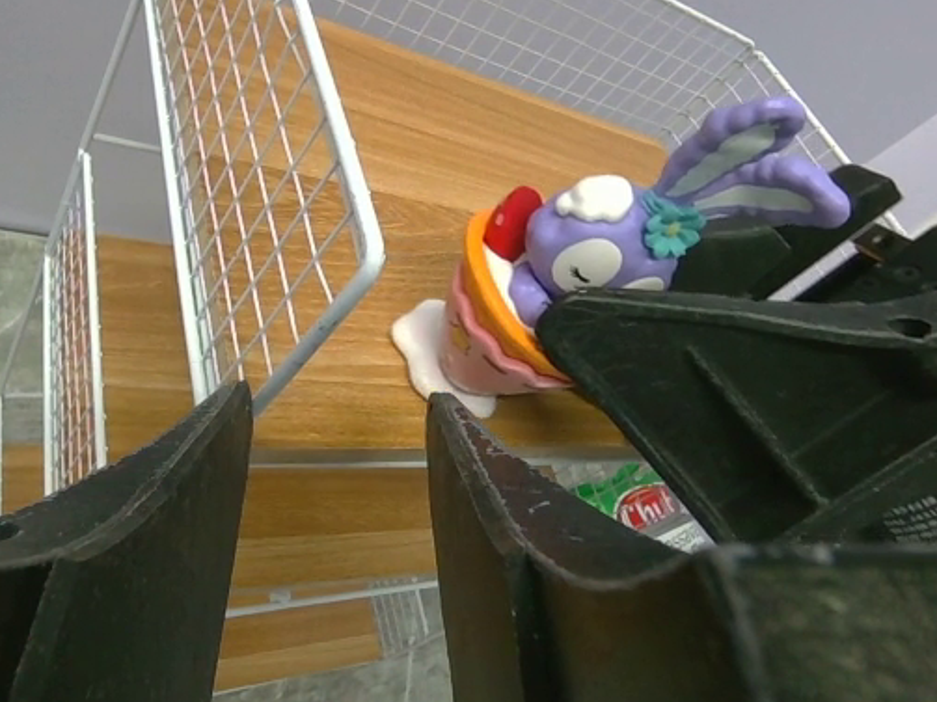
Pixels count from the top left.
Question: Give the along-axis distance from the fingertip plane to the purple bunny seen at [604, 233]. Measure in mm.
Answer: 34 millimeters

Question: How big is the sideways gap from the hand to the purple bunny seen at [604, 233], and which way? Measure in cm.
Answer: Right: 5.7 centimeters

